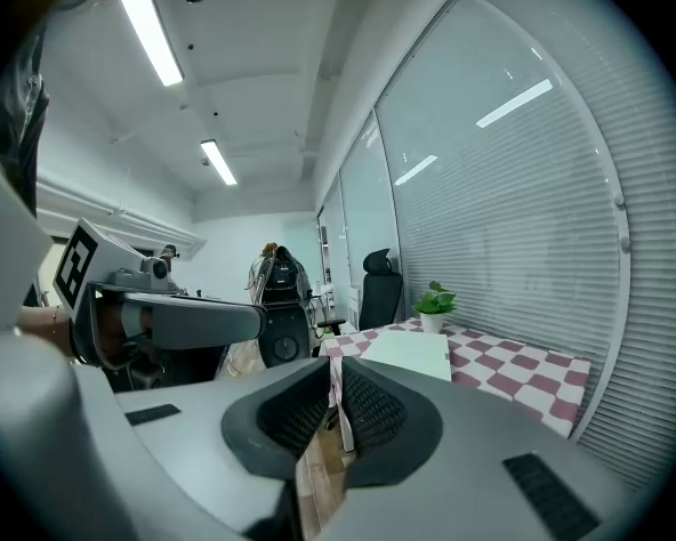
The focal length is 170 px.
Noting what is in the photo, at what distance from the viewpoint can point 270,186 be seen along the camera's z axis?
386.7cm

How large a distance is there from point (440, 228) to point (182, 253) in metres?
4.887

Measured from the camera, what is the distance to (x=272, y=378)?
0.223 feet

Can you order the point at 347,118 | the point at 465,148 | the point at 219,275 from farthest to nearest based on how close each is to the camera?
the point at 219,275, the point at 347,118, the point at 465,148

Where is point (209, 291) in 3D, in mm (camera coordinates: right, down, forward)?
(-2989, 489, 3436)

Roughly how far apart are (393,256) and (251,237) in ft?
11.563

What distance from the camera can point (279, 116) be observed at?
2104 mm

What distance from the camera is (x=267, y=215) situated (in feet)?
12.578

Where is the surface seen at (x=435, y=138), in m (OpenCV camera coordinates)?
(0.518, -0.694, 0.714)

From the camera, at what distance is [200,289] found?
11.099 feet

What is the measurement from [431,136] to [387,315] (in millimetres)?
1091

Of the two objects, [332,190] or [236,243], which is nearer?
[332,190]

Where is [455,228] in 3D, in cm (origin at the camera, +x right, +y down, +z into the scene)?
(56.1, -20.0, 72.9)

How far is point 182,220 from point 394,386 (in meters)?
4.813

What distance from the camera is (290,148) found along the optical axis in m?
2.930

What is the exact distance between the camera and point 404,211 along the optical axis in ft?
3.521

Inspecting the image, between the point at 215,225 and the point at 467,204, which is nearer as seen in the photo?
the point at 467,204

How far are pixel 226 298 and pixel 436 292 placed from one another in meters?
4.149

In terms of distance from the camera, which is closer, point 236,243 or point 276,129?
point 276,129

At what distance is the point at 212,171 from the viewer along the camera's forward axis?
9.418 feet

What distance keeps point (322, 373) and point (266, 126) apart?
11.343 ft

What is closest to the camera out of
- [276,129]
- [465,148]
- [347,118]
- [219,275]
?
[465,148]

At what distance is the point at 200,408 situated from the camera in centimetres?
3.7
